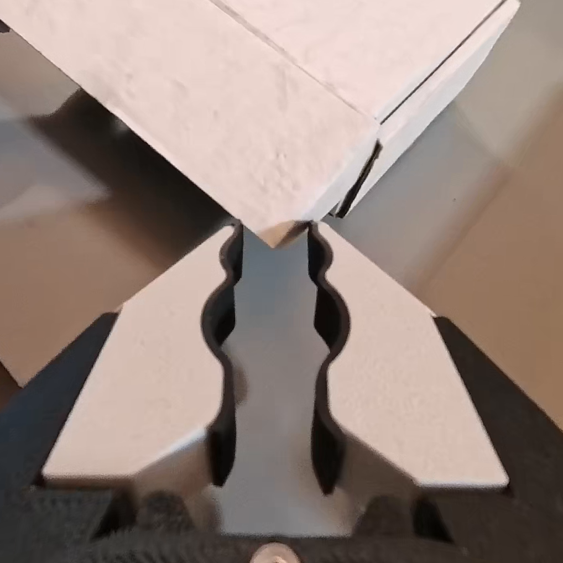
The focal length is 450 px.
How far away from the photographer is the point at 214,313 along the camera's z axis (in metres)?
0.098

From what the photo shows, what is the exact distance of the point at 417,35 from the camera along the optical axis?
0.159 m

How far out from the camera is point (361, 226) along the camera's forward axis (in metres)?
0.197

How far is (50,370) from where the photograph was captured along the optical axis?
0.080 meters

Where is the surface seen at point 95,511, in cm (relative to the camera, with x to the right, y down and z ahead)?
(-2.5, 3.0, 6.0)

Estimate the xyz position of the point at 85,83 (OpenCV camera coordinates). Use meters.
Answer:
(-0.064, -0.065, 0.142)

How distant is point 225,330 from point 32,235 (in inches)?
4.41

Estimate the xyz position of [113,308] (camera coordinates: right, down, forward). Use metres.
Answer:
(-0.064, 0.010, 0.168)

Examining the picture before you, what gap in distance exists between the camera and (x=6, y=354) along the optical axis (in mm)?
157

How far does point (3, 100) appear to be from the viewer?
0.640 feet

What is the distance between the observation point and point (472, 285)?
0.633ft

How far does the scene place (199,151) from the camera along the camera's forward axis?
138mm

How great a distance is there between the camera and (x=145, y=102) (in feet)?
0.461
